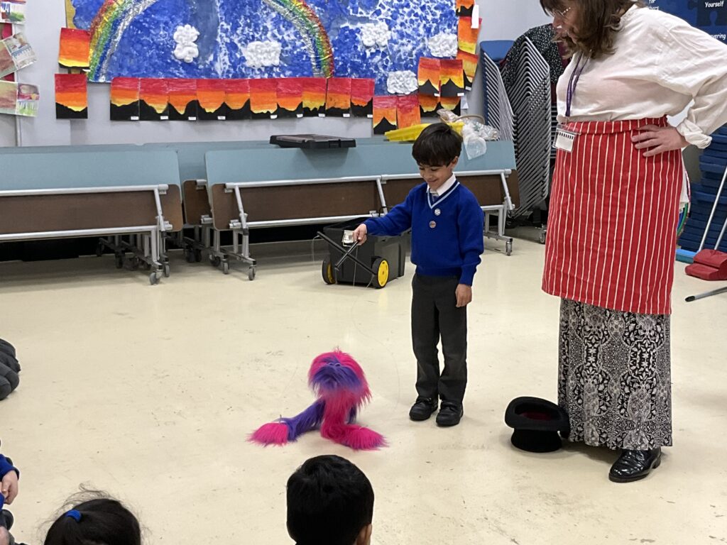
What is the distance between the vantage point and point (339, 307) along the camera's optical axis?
514 cm

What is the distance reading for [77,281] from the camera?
5773 millimetres

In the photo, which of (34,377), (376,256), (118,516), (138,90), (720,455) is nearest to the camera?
(118,516)

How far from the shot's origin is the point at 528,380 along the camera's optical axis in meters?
3.87

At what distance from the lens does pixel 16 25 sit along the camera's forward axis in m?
6.27

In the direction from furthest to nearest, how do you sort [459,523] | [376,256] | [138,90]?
[138,90]
[376,256]
[459,523]

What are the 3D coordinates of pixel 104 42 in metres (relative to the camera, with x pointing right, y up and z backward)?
(-1.86, 1.65, -6.56)

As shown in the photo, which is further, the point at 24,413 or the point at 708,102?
the point at 24,413

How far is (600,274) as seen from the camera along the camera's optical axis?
2896 millimetres

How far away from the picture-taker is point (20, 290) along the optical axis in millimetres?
5488

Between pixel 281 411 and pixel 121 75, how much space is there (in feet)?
13.2

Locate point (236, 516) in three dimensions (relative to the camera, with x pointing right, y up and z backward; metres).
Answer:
(-0.37, -0.70, -2.62)

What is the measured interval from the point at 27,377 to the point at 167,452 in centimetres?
108

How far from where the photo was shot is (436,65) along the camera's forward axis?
311 inches

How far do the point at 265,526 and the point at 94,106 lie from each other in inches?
190

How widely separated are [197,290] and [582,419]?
3067 millimetres

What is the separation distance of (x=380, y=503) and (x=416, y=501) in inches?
4.3

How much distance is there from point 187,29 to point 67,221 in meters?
2.01

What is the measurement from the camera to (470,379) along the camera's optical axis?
3893 mm

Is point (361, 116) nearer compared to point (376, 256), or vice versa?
point (376, 256)

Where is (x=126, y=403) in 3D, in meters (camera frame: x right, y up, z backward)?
(-0.92, -0.51, -3.54)

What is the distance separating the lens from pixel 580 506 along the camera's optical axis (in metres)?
2.70

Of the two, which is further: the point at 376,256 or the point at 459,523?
the point at 376,256
